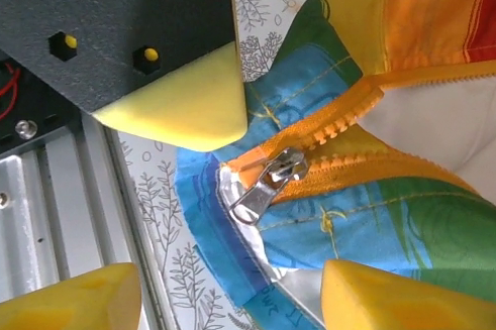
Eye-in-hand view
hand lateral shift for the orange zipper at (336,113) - 3 cm right
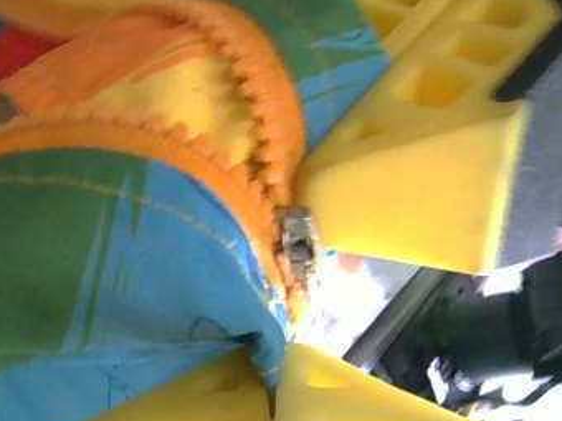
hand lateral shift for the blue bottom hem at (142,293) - 2 cm left
